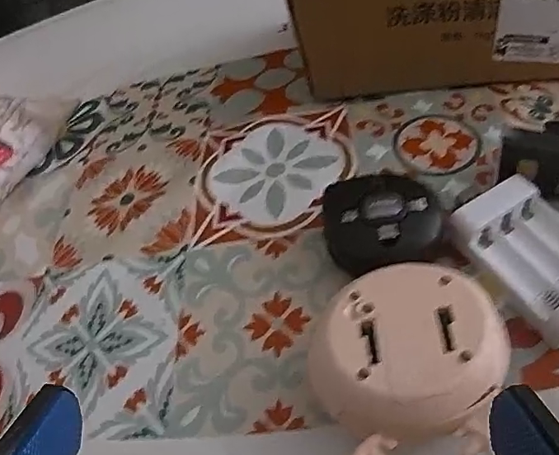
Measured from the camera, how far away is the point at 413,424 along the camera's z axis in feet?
0.476

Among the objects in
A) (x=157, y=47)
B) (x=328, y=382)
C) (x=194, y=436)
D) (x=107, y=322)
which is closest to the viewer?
(x=328, y=382)

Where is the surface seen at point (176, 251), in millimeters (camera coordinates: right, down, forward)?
(-54, 12, 263)

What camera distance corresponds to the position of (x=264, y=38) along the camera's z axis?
0.406m

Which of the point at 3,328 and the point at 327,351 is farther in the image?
the point at 3,328

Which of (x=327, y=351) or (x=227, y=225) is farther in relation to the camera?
(x=227, y=225)

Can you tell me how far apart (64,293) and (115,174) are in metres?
0.096

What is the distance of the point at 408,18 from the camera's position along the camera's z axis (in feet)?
0.876

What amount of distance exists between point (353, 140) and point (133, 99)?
0.194 metres

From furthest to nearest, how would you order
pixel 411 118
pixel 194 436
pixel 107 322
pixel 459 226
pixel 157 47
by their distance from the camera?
pixel 157 47
pixel 411 118
pixel 107 322
pixel 459 226
pixel 194 436

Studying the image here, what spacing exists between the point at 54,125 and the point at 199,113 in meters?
0.115

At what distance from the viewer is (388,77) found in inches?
11.83

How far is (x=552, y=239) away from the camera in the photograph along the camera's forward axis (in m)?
0.205

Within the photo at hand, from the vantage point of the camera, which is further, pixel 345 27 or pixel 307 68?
pixel 307 68

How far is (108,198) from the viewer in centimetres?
30.8

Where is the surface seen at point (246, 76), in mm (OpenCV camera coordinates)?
(-25, -113, 369)

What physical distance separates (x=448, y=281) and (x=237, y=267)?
0.108m

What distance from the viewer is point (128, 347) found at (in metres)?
0.229

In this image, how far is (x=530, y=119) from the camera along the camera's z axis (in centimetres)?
27.1

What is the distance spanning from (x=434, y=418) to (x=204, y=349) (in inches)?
4.35

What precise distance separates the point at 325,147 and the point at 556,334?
16.7 cm

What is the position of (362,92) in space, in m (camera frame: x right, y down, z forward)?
(0.052, -0.086, 0.310)

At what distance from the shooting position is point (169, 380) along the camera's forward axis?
0.212m
